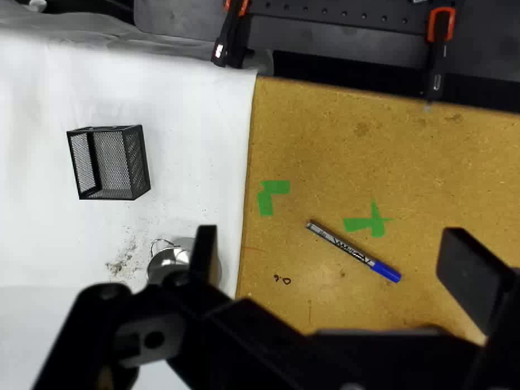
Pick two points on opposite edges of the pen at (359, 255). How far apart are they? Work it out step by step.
True size ≈ 16.4 cm
Edge pixels: (307, 224), (400, 279)
Size in pixels = √((400 − 307)² + (279 − 224)²) = 108 px
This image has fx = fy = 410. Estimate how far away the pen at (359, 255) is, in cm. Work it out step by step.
Distance = focal length × true size / size in pixels = 410 × 16.4 / 108 = 62.3 cm
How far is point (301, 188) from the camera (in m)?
0.634
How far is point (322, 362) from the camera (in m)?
0.076
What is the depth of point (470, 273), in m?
0.138
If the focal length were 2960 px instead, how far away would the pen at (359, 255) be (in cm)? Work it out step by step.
Distance = focal length × true size / size in pixels = 2960 × 16.4 / 108 = 449.5 cm
